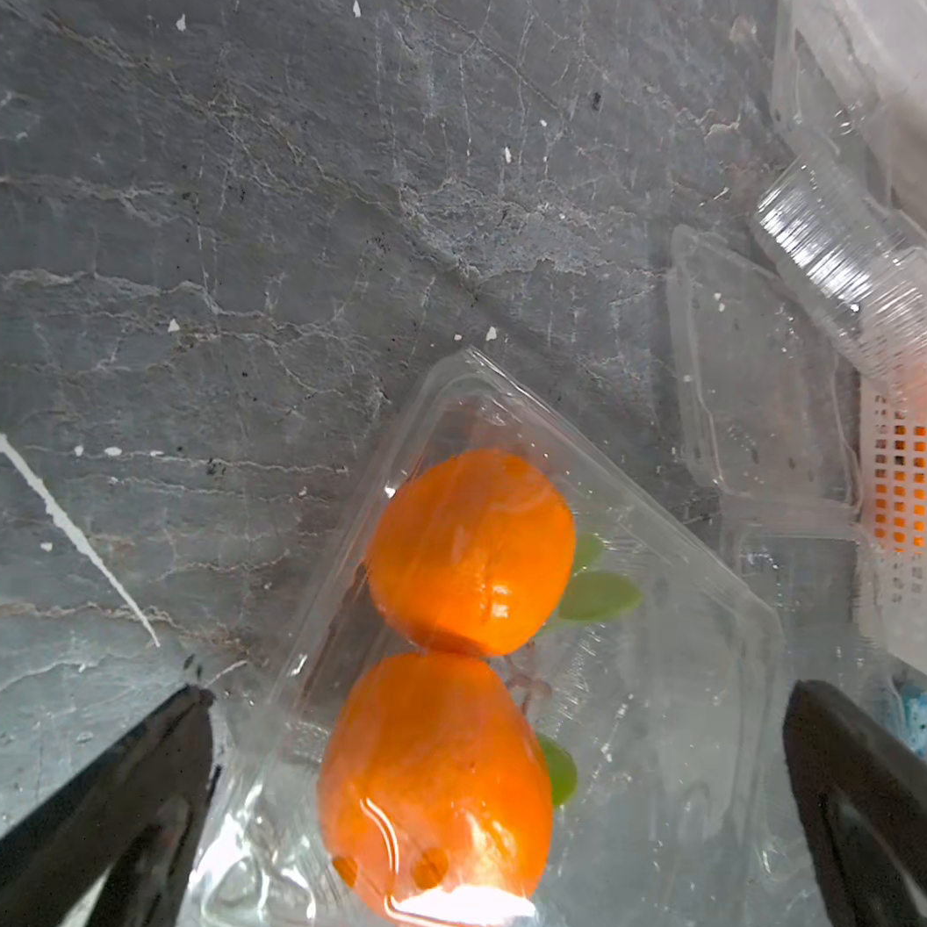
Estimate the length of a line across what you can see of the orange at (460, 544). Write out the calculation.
Actual size ≈ 5.6 cm
Edges: (383, 511), (564, 590)
Size in pixels = √((564 - 383)² + (590 - 511)²) = 197 px
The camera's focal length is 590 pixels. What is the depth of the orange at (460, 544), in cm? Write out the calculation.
Distance from the camera = focal length × actual size / size in pixels = 590 × 5.6 / 197 = 16.8 cm
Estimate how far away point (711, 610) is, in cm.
33.5
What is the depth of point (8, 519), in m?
0.140
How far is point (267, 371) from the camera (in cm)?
17.9
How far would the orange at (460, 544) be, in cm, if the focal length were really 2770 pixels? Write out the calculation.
Distance from the camera = focal length × actual size / size in pixels = 2770 × 5.6 / 197 = 78.7 cm
